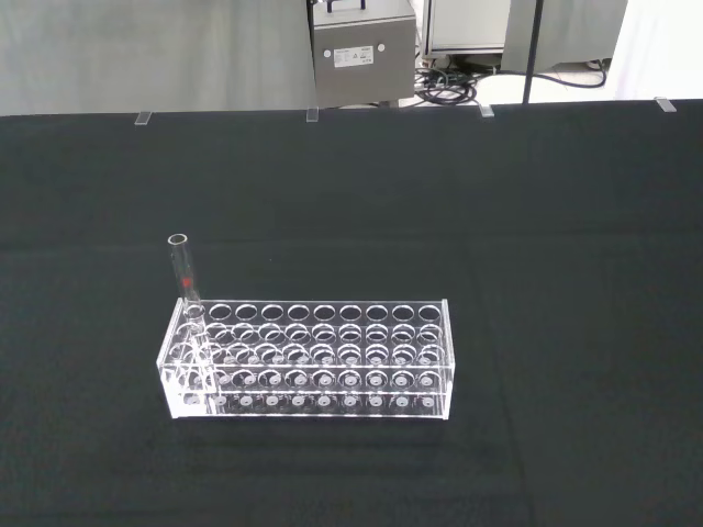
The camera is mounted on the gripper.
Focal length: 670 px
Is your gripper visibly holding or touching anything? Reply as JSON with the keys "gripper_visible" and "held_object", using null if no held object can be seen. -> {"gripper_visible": false, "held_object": null}
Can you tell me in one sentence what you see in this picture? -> A clear plastic rack with rows of round holes stands on a dark cloth-like surface with a single glass tube in it, and there are grey and white cabinets and some cables in the background.
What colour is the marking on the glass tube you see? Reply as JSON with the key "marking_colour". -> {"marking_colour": "red"}
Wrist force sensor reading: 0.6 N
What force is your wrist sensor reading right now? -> My wrist force sensor reads 0.6 N.
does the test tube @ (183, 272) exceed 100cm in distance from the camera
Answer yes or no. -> No.
